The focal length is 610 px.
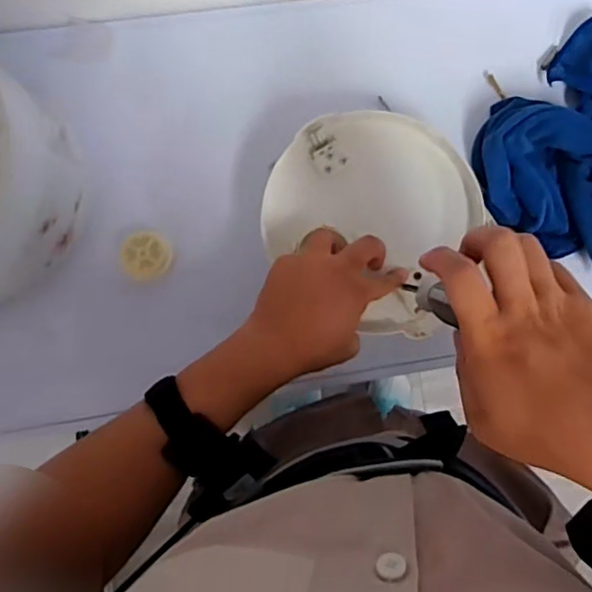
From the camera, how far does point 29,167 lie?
487mm

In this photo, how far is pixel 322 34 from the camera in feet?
2.11

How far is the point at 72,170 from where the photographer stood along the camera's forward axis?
54.8 centimetres

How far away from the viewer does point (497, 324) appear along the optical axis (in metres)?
0.33

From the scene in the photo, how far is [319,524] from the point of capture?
0.36 m

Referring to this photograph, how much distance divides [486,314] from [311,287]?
0.19 m

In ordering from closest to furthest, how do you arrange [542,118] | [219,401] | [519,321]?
[519,321], [219,401], [542,118]

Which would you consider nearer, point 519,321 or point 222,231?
point 519,321

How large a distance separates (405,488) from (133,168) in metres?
0.43

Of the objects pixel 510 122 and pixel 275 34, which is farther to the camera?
pixel 275 34

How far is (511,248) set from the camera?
33.4cm

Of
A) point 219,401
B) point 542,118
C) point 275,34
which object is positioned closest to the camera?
point 219,401

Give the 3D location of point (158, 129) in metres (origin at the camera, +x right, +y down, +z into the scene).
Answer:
(-0.143, -0.177, 0.653)

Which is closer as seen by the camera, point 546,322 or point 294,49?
point 546,322

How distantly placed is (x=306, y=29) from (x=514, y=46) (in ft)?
0.75

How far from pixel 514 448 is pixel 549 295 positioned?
86mm

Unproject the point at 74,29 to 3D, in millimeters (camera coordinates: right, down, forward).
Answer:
(-224, -273, 634)

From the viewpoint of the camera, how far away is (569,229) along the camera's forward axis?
584mm

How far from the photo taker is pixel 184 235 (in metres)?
0.66

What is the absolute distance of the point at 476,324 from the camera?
1.077ft

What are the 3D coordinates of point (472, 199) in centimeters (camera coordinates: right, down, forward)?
(17.0, -9.3, 56.7)

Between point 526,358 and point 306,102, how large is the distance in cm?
42.6

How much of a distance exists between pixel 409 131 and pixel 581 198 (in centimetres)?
18.6
